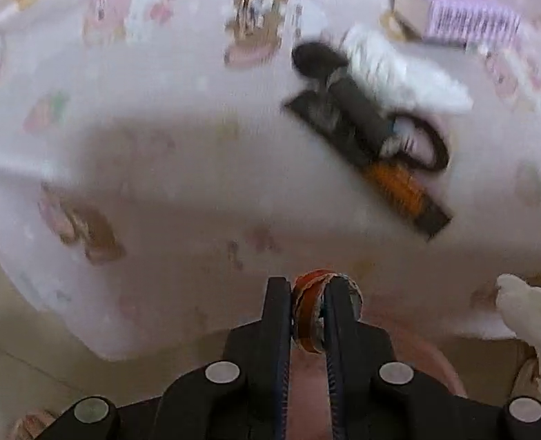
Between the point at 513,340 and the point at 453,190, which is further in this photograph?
the point at 513,340

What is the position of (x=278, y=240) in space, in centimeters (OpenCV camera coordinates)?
(0.4, 0.9, 19.9)

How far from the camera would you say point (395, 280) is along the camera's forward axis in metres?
0.231

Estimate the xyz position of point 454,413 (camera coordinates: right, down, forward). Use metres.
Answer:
(0.033, 0.037, 0.068)

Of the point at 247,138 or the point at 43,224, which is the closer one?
the point at 247,138

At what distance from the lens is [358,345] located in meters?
0.090

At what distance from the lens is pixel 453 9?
215 mm

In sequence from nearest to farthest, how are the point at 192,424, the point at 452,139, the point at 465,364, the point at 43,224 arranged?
the point at 192,424
the point at 452,139
the point at 43,224
the point at 465,364

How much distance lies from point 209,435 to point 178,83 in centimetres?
18.5

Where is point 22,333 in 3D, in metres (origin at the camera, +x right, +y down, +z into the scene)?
(-0.365, 0.173, 0.531)

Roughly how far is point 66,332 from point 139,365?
118 mm

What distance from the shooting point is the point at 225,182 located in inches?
7.45

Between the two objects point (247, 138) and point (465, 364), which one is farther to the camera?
point (465, 364)

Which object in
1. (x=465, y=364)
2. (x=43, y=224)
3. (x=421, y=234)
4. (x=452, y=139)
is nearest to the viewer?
(x=421, y=234)

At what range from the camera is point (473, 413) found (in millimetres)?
70

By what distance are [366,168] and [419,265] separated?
0.198 ft

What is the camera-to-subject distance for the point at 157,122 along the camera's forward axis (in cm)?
20.0

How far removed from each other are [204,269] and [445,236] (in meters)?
0.144

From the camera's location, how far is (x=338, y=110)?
0.664ft

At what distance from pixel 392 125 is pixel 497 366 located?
1.823ft

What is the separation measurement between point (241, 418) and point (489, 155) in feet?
0.660

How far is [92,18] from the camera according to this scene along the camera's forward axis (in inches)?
8.99

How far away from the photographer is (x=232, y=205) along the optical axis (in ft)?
0.608
